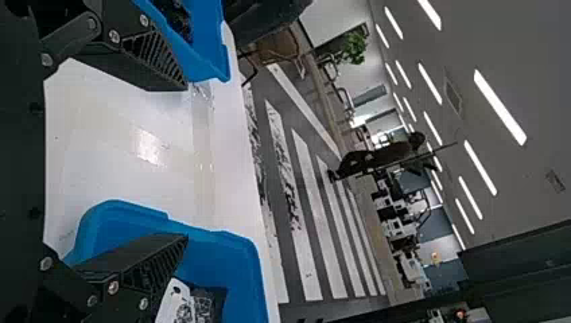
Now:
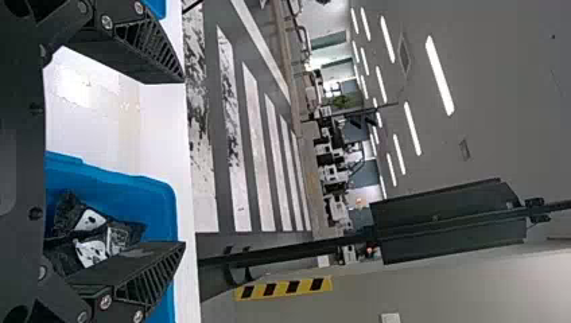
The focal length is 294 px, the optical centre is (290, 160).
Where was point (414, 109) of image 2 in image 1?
[476, 147]
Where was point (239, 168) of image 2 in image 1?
[301, 232]
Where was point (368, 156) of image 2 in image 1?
[433, 204]
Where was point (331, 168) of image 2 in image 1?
[396, 222]
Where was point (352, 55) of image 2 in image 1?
[395, 106]
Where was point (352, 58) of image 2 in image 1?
[395, 109]
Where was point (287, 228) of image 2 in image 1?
[359, 293]
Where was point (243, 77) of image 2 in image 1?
[293, 142]
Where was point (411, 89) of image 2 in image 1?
[468, 127]
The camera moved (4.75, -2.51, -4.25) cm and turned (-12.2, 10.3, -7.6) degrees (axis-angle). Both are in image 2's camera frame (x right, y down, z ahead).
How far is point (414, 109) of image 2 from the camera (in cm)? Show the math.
Same point in image 1: (476, 147)
Lens distortion: small
Without the rotation = (476, 147) rotated by (12.2, -10.3, 7.6) degrees = (416, 107)
Disparity in x = 416 - 414 = 2 px, too small to triangulate
Depth ≈ 623.2 cm
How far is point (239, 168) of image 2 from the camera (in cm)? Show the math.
Same point in image 1: (301, 232)
Lens distortion: small
Without the rotation = (301, 232) rotated by (12.2, -10.3, 7.6) degrees = (243, 166)
Disparity in x = 243 - 239 = 4 px, too small to triangulate
Depth ≈ 299.1 cm
